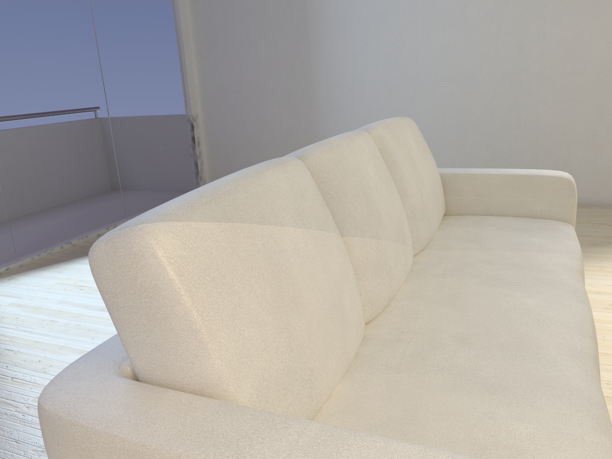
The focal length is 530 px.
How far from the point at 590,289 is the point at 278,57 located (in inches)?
124

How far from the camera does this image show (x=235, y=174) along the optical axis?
1.11 metres

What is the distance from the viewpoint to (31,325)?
8.20 feet

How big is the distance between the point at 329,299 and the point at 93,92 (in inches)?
132

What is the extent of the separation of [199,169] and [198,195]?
4218mm

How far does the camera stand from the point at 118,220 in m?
4.17

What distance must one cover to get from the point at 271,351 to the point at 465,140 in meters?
3.57

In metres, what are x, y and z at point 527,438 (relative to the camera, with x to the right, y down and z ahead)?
(0.40, 0.38, 0.96)

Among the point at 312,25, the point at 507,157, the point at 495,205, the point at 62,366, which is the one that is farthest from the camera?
the point at 312,25

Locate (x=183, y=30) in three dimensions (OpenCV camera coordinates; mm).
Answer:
(-1095, -1778, 4727)

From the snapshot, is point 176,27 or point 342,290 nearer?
point 342,290

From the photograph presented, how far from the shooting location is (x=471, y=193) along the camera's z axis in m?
2.45

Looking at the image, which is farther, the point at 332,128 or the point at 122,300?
the point at 332,128

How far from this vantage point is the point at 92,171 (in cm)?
390

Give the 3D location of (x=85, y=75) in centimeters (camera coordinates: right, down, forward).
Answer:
(-158, -110, 379)

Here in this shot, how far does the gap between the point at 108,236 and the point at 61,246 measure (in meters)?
3.09

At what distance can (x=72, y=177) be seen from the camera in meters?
3.74

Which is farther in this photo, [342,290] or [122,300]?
[342,290]

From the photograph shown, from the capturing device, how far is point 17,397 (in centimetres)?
191

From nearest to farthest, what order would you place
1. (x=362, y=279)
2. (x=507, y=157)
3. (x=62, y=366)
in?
(x=362, y=279) < (x=62, y=366) < (x=507, y=157)

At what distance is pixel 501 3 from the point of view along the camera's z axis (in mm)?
3773

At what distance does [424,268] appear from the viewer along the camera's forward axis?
72.2 inches

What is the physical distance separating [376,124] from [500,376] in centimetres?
110
